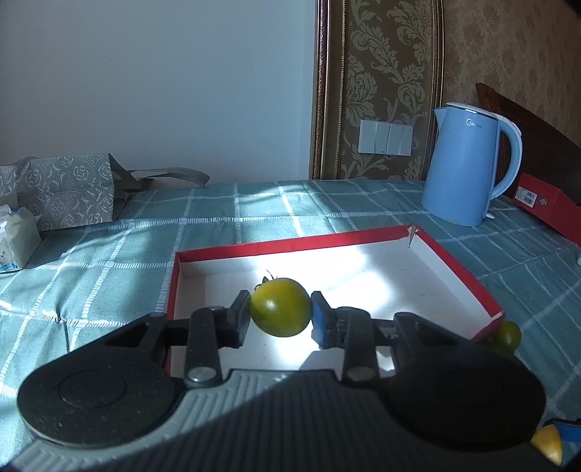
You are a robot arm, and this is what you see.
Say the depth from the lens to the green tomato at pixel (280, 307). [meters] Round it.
0.13 meters

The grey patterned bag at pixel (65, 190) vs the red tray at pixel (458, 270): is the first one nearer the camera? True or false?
false

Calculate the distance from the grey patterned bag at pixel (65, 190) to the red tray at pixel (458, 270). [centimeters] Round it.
61 centimeters

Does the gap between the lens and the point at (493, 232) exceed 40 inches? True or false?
false

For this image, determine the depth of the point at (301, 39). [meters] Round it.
0.55 meters

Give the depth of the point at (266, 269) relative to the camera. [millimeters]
307 millimeters

